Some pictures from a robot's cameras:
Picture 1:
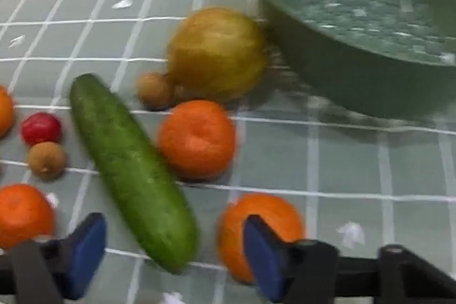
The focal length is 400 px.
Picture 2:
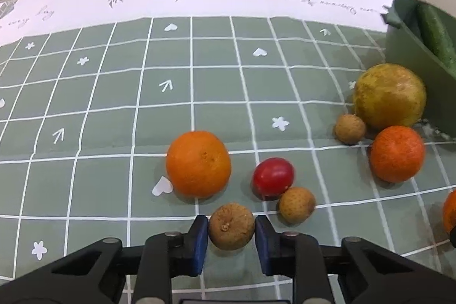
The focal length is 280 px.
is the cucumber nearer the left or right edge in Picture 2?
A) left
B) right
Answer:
B
